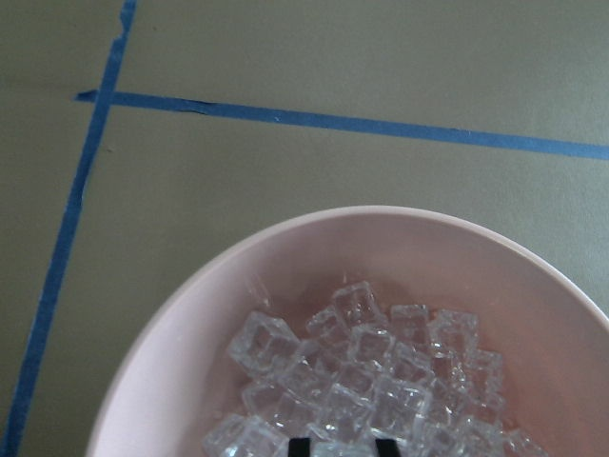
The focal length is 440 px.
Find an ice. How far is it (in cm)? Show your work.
Position in the image: (265, 343)
Edges: (246, 371), (281, 319)
Size in the image = sqrt((281 - 246)^2 + (371 - 319)^2) = 63 px
Physical size ≈ 2.9 cm
Distance from the camera = focal length * physical size / size in the image = 440 * 2.9 / 63 = 20.3 cm
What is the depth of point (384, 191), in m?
0.28
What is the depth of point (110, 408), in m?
0.15
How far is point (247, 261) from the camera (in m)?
0.17
